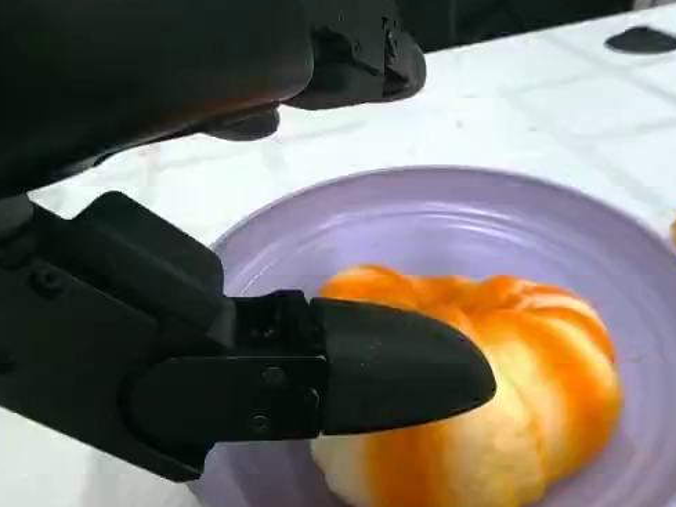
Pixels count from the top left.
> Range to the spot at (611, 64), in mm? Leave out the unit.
415
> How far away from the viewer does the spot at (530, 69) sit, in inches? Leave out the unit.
16.8
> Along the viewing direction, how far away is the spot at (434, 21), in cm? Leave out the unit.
69.0
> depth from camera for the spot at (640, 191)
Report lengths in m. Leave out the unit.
0.283
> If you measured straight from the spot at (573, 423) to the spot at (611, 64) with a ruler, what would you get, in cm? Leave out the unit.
36.3
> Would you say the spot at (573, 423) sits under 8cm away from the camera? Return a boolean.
False
